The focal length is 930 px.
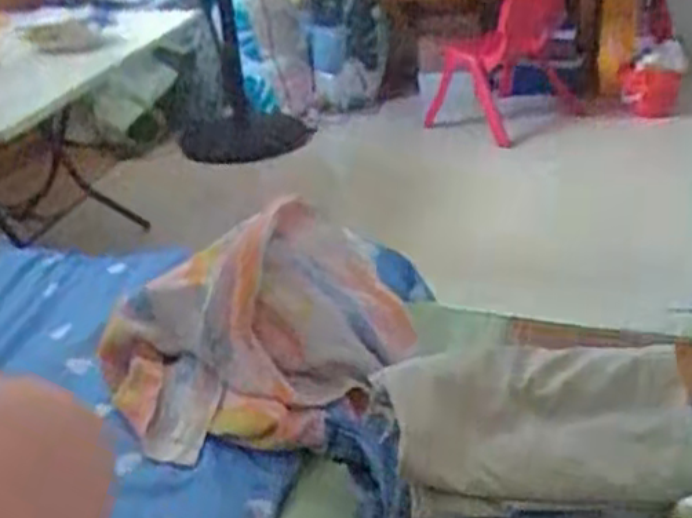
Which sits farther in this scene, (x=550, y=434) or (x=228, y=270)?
(x=228, y=270)

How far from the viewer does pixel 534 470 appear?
2.454ft

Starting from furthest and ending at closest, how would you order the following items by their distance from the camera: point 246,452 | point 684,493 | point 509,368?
1. point 246,452
2. point 509,368
3. point 684,493

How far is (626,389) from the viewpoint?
82.6 cm

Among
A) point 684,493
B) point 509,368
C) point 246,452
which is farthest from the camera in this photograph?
point 246,452

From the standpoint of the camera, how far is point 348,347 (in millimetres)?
995

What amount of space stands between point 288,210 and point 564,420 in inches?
18.61

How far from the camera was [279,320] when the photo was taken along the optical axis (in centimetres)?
101.5

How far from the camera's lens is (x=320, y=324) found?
1.004m

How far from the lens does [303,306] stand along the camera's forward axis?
3.319 feet

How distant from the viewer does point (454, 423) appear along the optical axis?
0.787 meters

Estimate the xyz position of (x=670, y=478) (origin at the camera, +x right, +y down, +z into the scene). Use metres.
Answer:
(0.257, 0.174, 0.741)

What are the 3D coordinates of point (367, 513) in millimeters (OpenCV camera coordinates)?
(19, 222, 815)

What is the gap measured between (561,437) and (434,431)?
0.347ft

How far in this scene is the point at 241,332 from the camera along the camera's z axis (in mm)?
1021

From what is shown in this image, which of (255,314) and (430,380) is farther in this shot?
(255,314)

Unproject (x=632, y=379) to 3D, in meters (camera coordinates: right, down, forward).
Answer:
(0.256, 0.108, 0.835)

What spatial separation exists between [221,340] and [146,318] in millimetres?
121

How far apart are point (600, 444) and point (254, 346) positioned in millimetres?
398

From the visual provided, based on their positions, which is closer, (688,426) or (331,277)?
(688,426)

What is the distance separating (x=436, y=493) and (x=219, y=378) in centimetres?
35.1

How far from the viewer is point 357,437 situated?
0.871 metres

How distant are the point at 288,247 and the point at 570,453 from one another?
1.334 ft
